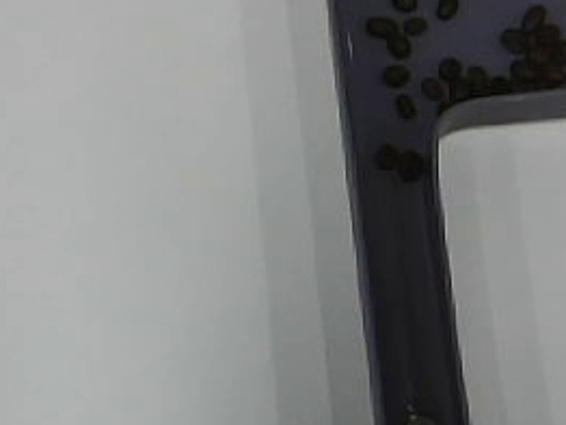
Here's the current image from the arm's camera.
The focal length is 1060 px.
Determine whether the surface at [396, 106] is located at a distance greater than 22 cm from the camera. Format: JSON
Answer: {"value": true}
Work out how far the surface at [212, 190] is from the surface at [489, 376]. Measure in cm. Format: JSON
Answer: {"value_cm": 11}
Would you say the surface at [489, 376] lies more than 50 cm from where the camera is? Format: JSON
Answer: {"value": false}
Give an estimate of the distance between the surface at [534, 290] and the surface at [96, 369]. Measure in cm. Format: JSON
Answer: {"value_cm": 15}
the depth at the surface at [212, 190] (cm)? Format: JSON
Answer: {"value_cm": 36}
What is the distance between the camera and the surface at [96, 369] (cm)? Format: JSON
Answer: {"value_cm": 34}
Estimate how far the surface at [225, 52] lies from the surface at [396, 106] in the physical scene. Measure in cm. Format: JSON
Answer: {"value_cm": 6}
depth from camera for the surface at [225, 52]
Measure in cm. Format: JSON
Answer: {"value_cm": 38}
